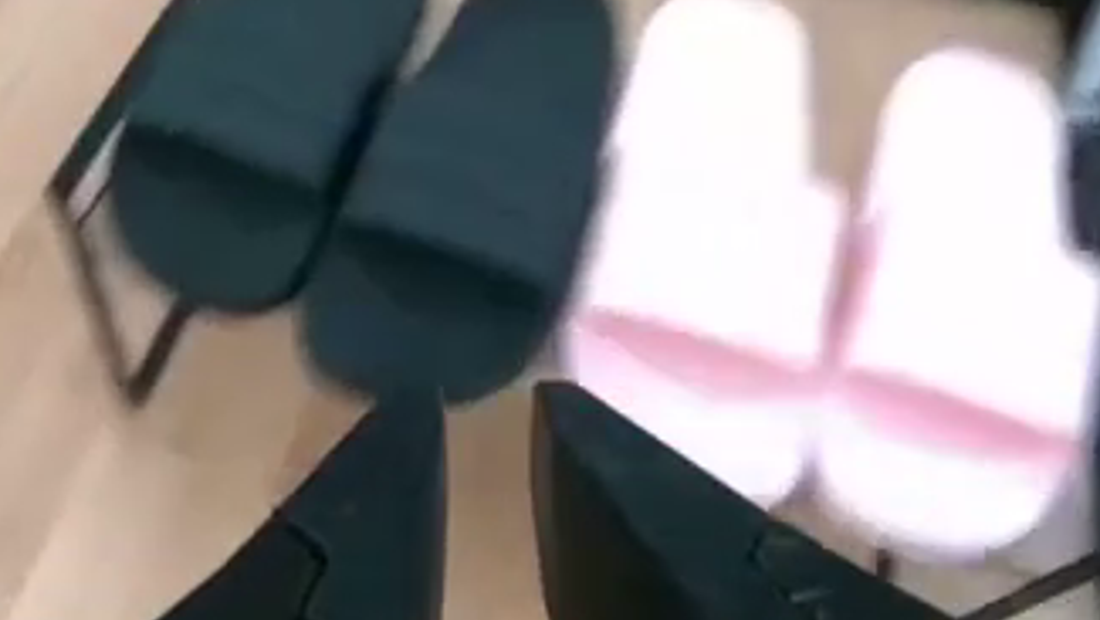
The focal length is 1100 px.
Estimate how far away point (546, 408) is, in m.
0.10
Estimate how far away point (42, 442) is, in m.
0.55
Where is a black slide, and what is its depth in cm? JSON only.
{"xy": [248, 116], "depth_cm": 41.7}
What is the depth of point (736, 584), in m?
0.07
